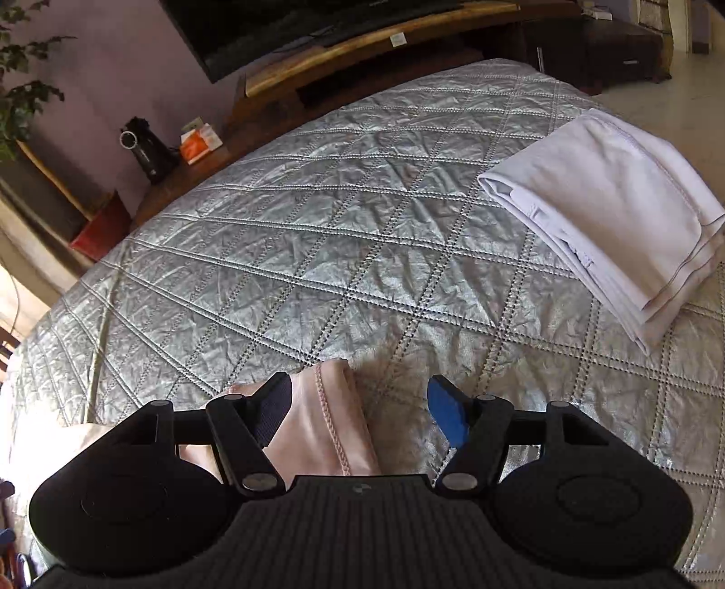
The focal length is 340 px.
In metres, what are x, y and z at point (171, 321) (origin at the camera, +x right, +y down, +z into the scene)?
(-0.177, 0.016, 0.279)

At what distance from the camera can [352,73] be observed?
29.75 inches

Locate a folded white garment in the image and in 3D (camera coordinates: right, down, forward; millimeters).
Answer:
(612, 218), at (140, -48, 147)

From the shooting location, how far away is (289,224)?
11.48 inches

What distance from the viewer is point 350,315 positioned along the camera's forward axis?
21.2cm

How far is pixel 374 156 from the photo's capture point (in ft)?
1.01

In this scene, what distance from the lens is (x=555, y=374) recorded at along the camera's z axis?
0.15 metres

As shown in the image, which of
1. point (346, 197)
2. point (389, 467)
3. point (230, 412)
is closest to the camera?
point (230, 412)

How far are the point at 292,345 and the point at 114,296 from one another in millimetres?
309

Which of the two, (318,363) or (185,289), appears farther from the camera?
(185,289)

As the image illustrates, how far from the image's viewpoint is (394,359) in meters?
0.19

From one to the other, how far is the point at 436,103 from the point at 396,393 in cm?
32.6

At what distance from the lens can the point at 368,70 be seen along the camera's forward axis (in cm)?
75.5

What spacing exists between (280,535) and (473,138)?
32.0 cm

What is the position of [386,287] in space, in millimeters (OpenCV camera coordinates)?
(16, -10, 215)

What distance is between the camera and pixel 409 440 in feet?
0.52

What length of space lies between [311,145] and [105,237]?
87.8cm

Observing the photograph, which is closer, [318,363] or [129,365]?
[318,363]
